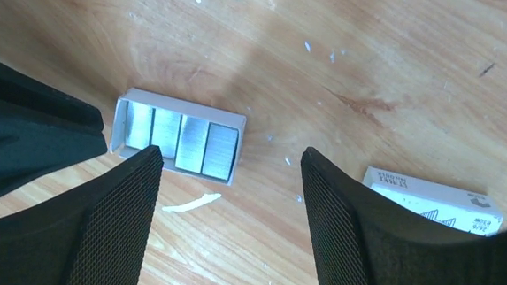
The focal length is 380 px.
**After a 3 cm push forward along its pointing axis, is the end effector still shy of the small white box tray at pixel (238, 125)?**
no

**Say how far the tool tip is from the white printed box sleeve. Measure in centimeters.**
8.6 cm

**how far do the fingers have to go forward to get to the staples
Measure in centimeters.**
1.8 cm

